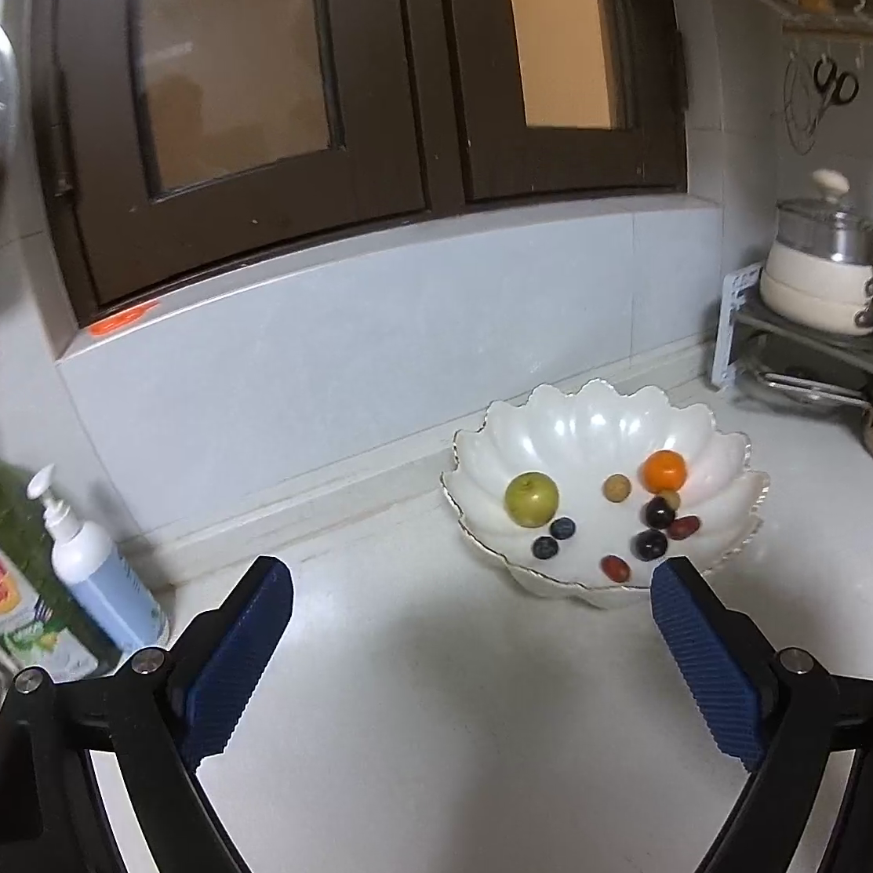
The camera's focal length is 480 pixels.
* **breadth of the green fruit at (531,499) (centimetres):** 5
* **the orange fruit at (666,467) camera range (centimetres):** 43
* **line length the orange fruit at (666,467) to the white scalloped bowl at (579,438) (centimetres):** 11
